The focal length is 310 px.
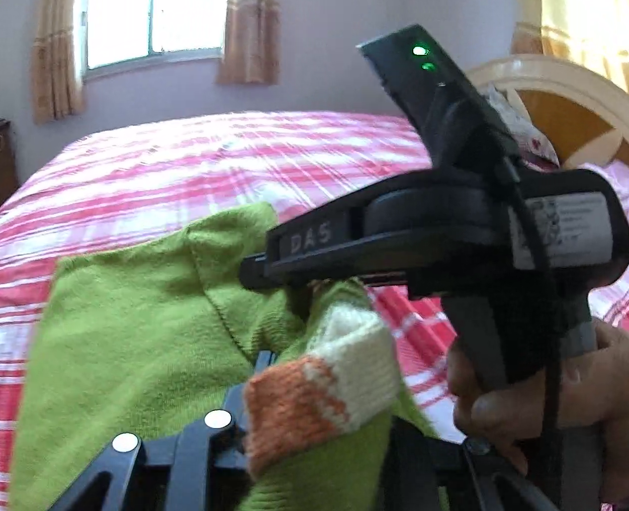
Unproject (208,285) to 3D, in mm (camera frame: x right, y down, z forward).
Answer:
(-68, 19, 188)

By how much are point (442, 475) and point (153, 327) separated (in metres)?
0.162

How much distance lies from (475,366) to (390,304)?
5.87 inches

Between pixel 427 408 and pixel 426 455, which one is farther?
pixel 427 408

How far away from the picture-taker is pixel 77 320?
15.8 cm

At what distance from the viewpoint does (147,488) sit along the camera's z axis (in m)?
0.054

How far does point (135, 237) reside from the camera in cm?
30.7

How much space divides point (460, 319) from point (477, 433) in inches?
1.67

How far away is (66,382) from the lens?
0.119 metres

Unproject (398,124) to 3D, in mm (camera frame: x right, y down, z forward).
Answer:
(345, -536, 1146)

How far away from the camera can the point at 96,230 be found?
315 mm

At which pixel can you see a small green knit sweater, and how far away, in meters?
[120, 334], 0.153 meters

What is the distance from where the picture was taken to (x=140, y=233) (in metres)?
0.316

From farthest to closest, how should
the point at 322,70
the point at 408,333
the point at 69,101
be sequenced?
1. the point at 322,70
2. the point at 69,101
3. the point at 408,333

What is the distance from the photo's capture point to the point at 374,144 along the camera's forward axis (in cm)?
74.6

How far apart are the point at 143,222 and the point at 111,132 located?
0.948 meters

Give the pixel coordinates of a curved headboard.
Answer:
[588, 112]

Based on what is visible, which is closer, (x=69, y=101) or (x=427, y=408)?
(x=427, y=408)

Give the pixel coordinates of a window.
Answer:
[156, 7]

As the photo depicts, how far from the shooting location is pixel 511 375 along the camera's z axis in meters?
0.079
